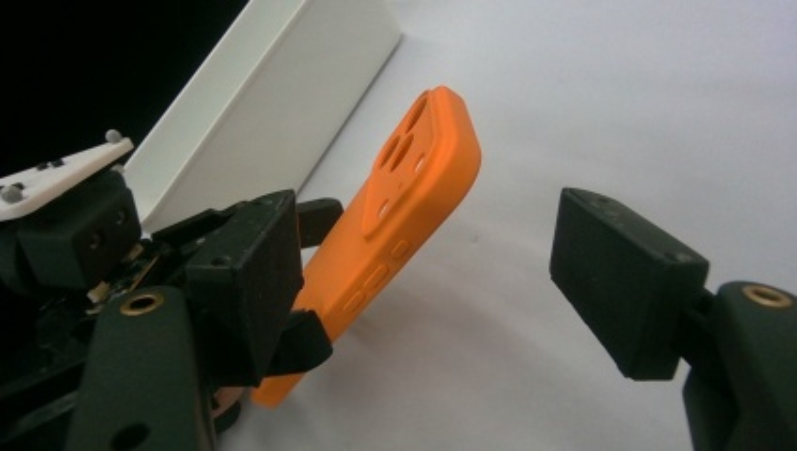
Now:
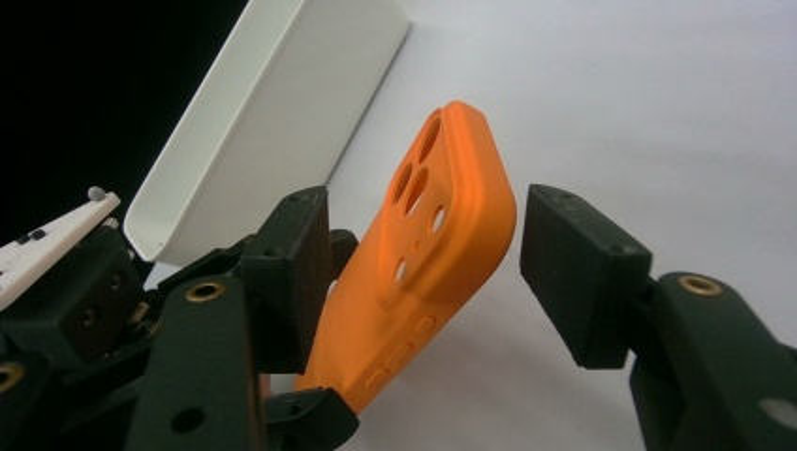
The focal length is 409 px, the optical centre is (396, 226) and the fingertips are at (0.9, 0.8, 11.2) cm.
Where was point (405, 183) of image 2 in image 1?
[392, 150]
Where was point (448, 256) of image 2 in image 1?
[423, 192]
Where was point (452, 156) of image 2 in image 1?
[434, 120]
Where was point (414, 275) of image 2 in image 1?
[394, 207]
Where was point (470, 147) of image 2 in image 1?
[448, 115]
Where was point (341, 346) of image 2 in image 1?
[324, 281]
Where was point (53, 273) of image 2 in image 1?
[65, 199]
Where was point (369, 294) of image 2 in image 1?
[354, 235]
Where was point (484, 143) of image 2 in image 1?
[461, 115]
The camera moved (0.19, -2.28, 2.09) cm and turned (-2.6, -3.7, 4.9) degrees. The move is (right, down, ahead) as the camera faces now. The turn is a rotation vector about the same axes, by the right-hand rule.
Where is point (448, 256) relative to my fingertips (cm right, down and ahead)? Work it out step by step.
In image 1: (423, 192)
Lens distortion: small
Without the rotation = (423, 192) rotated by (2.6, 3.7, -4.9) degrees = (446, 170)
Disparity in y = 170 - 256 = -86 px
Pixels from centre = 170 - 226 = -56 px
Depth = (focal length * move down - pixels from centre * move ahead) / disparity = (409 * (-2.28) - (-56) * 2.09) / (-86) = (-932.52 - (-117.04)) / (-86) = -815.48 / (-86) = 9.5 cm
Right of the camera = (x - centre x) * depth / focal length = (448 - 396) * 9.5 / 409 = 1.2 cm
Down from the camera = (y - centre y) * depth / focal length = (256 - 226) * 9.5 / 409 = 0.7 cm
Offset = (right, down, depth) - fingertips = (1.2, 0.7, 9.5) - (0.9, 0.8, 11.2) = (0.3, -0.1, -1.7) cm
Between the fingers? yes
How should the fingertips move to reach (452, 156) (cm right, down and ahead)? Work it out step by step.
In image 1: (434, 120)
Lens distortion: small
Without the rotation = (434, 120) rotated by (2.6, 3.7, -4.9) degrees = (451, 95)
Disparity in y = 95 - 156 = -61 px
Pixels from centre = 95 - 226 = -131 px
Depth = (focal length * move down - pixels from centre * move ahead) / disparity = (409 * (-2.28) - (-131) * 2.09) / (-61) = (-932.52 - (-273.79)) / (-61) = -658.73 / (-61) = 10.8 cm
Right of the camera = (x - centre x) * depth / focal length = (452 - 396) * 10.8 / 409 = 1.5 cm
Down from the camera = (y - centre y) * depth / focal length = (156 - 226) * 10.8 / 409 = -1.8 cm
Offset = (right, down, depth) - fingertips = (1.5, -1.8, 10.8) - (0.9, 0.8, 11.2) = (0.6, -2.6, -0.4) cm
Between the fingers? no
